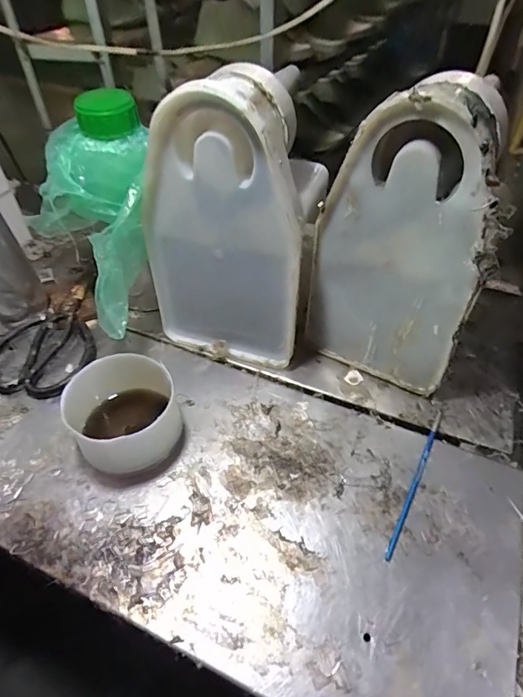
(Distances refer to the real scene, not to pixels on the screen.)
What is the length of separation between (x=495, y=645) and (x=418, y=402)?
20.1cm

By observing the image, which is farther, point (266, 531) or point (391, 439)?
point (391, 439)

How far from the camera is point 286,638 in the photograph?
29.9 centimetres

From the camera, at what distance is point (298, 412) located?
0.42 meters

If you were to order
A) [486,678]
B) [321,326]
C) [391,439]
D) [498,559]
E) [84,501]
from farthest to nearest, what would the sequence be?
[321,326] → [391,439] → [84,501] → [498,559] → [486,678]

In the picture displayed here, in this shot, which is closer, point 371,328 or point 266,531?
point 266,531

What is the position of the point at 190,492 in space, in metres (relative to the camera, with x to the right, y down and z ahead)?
(-0.060, 0.121, 0.369)

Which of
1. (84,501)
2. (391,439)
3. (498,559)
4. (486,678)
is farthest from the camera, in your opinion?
(391,439)

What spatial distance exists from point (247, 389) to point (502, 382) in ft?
0.85

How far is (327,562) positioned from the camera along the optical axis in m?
0.33

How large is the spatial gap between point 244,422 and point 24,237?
45.3cm

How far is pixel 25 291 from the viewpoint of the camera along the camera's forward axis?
0.53m

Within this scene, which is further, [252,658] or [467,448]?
[467,448]

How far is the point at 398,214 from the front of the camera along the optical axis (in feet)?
1.13

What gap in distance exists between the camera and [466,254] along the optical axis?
330 mm

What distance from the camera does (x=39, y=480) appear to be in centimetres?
37.8

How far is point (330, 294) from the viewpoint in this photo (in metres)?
0.43

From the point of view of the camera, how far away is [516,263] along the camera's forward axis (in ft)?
1.94

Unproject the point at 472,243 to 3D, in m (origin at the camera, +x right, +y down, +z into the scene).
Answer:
(0.154, -0.077, 0.321)

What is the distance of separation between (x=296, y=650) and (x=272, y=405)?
0.20 m

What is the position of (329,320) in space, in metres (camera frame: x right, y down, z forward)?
(0.070, -0.029, 0.453)

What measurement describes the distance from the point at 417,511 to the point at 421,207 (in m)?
0.24

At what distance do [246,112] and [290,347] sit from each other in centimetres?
22.7
